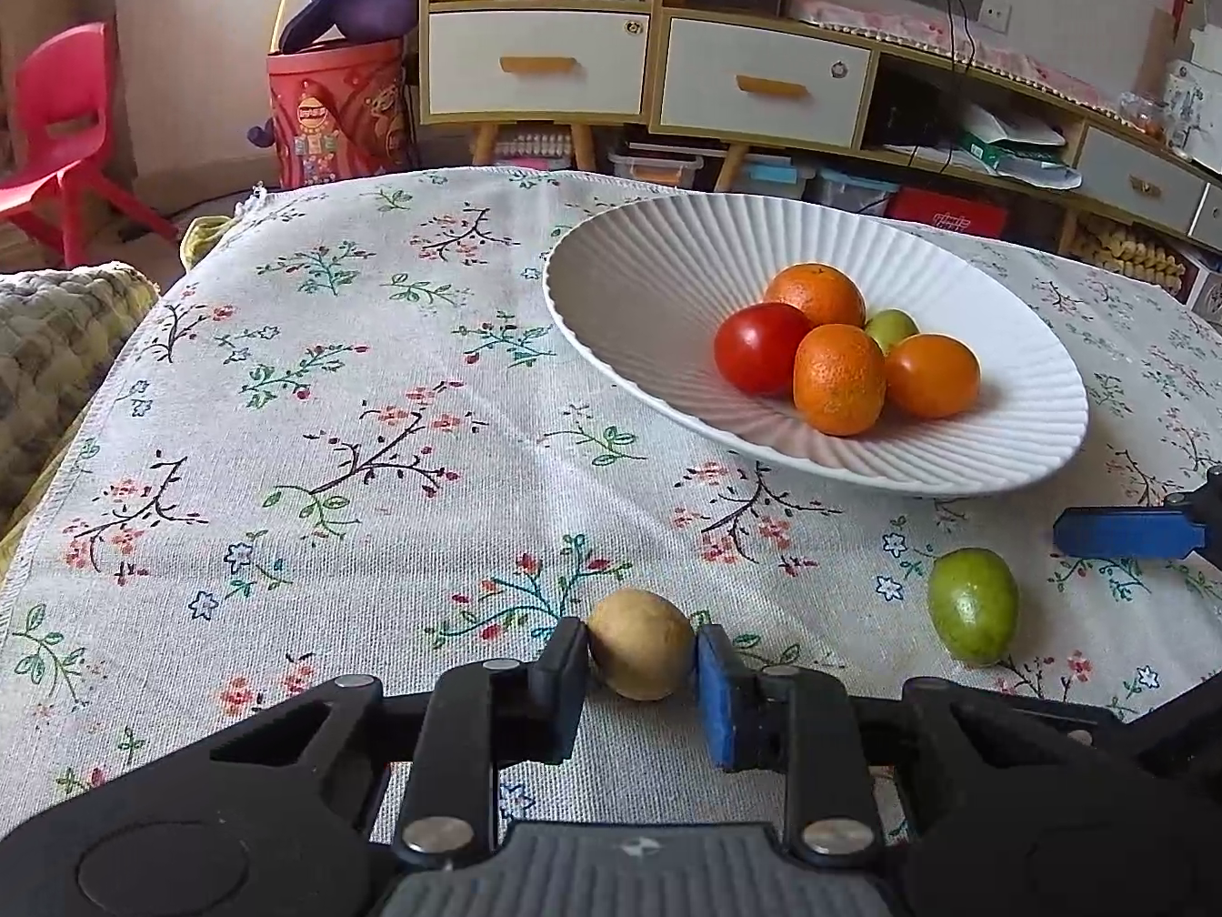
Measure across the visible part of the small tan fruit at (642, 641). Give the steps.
True size ≈ 2.6 cm
Opposite edges: (633, 587), (654, 701)
Size in pixels = √((654 − 633)² + (701 − 587)²) = 116 px
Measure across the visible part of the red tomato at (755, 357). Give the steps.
True size ≈ 3.5 cm
Opposite edges: (743, 393), (774, 302)
Size in pixels = √((774 − 743)² + (393 − 302)²) = 96 px
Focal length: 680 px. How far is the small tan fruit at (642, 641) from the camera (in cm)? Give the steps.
Depth = focal length × true size / size in pixels = 680 × 2.6 / 116 = 15.2 cm
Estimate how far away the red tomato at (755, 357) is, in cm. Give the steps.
Depth = focal length × true size / size in pixels = 680 × 3.5 / 96 = 24.8 cm
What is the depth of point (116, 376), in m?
0.22
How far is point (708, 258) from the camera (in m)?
0.29
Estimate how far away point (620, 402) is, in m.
0.24
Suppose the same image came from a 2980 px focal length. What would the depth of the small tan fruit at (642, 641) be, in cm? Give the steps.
Depth = focal length × true size / size in pixels = 2980 × 2.6 / 116 = 66.8 cm
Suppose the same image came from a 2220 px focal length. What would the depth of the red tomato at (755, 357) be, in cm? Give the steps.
Depth = focal length × true size / size in pixels = 2220 × 3.5 / 96 = 80.9 cm
